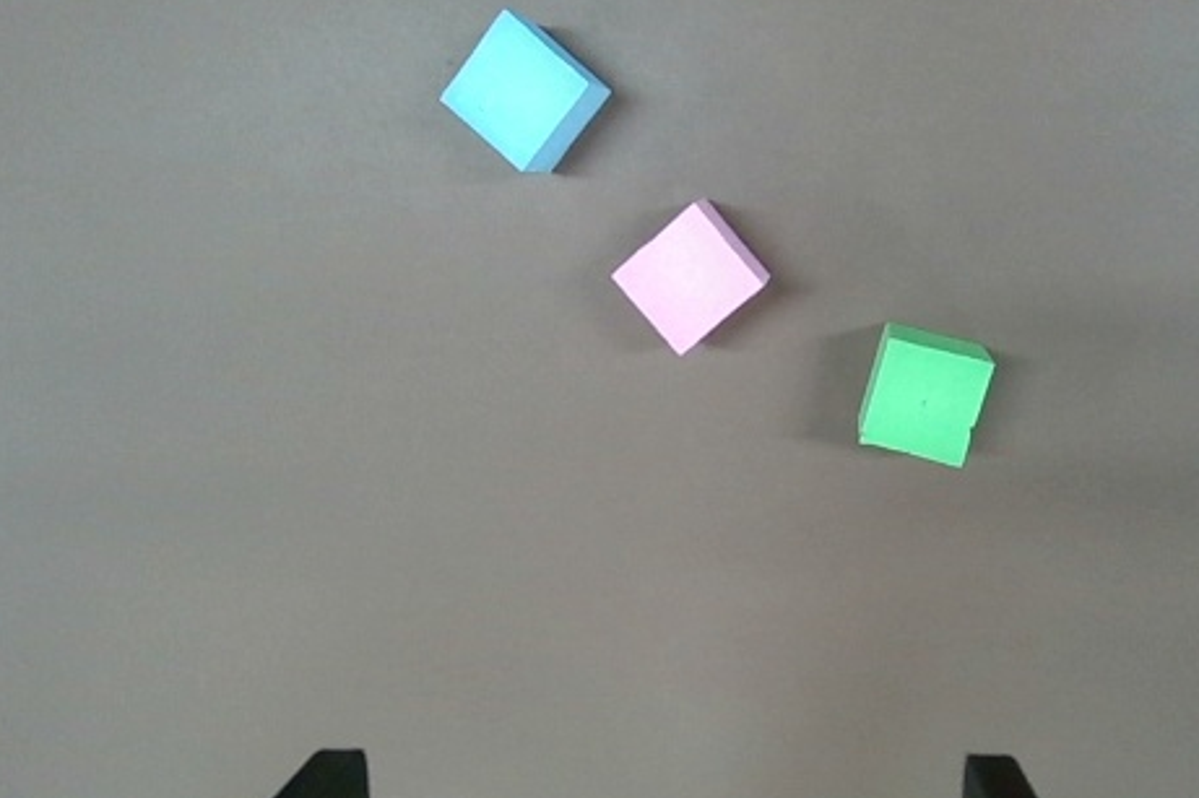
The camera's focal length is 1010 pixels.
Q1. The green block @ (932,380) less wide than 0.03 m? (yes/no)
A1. No

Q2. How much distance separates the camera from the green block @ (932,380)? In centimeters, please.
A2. Close to 55.5 cm.

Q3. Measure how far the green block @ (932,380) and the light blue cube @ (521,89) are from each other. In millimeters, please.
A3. The distance is about 272 mm.

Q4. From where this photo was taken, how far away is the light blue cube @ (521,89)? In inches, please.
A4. About 21.2 in.

